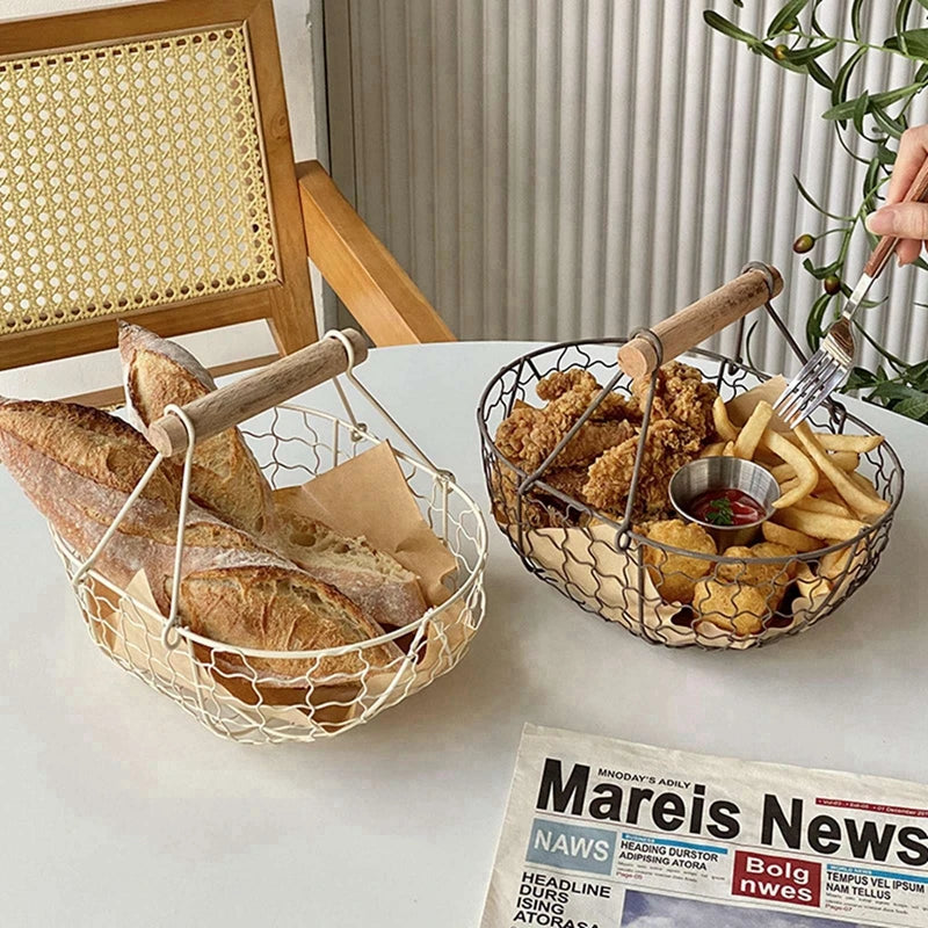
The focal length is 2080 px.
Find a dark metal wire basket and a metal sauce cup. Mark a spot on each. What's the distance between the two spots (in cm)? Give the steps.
Dark metal wire basket: at (658, 566), depth ≈ 115.6 cm
Metal sauce cup: at (724, 480), depth ≈ 123.2 cm
Difference across the image ≈ 6.6 cm
Depth difference = 123.2 - 115.6 = 7.6 cm
Total distance = √(difference across the image² + depth difference²) = √(6.6² + 7.6²) = 10.1 cm
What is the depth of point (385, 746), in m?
1.154
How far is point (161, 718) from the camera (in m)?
1.174
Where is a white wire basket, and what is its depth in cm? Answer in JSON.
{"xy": [313, 683], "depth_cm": 110.0}
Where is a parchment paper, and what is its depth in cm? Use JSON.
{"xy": [317, 703], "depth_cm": 113.2}
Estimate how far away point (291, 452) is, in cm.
140.6
